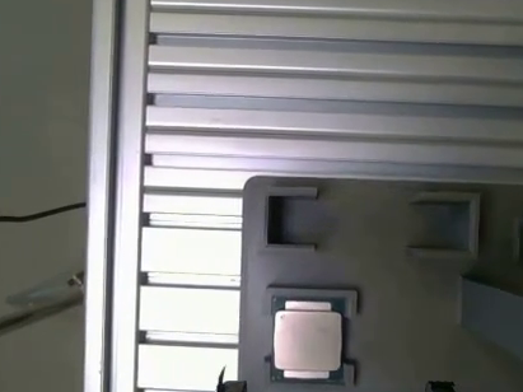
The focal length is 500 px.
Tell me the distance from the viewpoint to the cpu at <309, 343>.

About 30.4 cm from the camera.

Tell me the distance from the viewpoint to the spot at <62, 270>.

About 120.9 cm from the camera.

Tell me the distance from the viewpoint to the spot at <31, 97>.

About 125.0 cm from the camera.

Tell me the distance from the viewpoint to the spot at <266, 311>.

About 31.9 cm from the camera.

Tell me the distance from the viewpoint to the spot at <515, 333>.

About 22.1 cm from the camera.

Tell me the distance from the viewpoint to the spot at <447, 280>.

About 31.4 cm from the camera.

